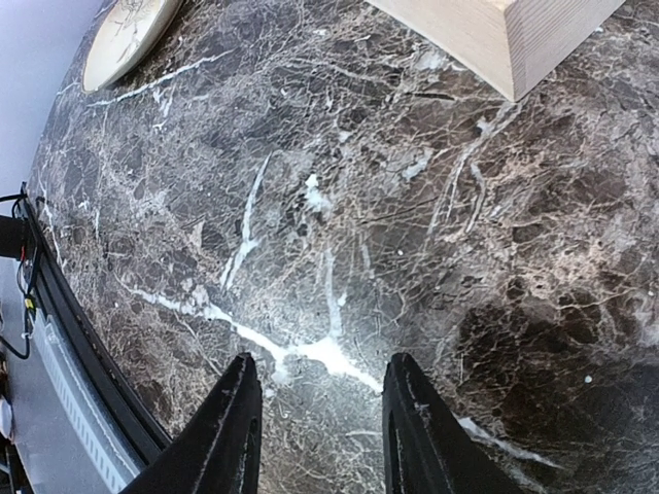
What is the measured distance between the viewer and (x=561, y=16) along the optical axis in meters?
0.080

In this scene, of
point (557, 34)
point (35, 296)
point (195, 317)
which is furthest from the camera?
point (35, 296)

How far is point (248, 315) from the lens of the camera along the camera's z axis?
0.543 ft

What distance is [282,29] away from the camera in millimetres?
184

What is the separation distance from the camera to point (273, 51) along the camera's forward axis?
7.25 inches

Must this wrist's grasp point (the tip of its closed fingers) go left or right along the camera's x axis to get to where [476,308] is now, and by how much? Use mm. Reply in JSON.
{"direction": "right", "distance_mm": 54}

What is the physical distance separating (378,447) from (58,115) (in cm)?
62.7

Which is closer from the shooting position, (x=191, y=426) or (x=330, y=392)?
(x=191, y=426)

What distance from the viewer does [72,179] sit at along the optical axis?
33.4 cm

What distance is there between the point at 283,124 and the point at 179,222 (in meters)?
0.089

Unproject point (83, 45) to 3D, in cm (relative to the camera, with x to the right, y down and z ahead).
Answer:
(-41.2, -35.4, 45.2)

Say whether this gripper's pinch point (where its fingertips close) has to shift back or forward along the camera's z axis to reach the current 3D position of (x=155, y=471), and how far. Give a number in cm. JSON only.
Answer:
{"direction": "back", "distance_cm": 4.0}

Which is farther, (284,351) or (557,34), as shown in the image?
(284,351)

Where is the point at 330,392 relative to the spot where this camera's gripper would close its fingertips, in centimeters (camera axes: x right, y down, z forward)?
(0.3, 3.0, 5.7)

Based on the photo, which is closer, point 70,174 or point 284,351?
point 284,351

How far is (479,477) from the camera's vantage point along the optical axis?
1.54 inches

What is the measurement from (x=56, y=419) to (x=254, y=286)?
357mm

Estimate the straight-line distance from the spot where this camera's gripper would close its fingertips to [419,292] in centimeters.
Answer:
5.9

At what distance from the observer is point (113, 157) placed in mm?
274

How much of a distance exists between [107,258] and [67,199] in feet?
0.517

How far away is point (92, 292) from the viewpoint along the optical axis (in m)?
0.265

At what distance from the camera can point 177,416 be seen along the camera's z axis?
0.186m

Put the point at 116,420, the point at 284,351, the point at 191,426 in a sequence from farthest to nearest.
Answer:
the point at 116,420 > the point at 284,351 > the point at 191,426

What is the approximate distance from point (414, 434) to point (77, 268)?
34.5 cm

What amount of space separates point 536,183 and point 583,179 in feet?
0.059

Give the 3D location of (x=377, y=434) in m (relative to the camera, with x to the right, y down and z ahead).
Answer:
(0.023, 0.074, 0.124)

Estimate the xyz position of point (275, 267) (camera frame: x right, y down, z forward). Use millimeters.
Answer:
(-20, 9, 161)
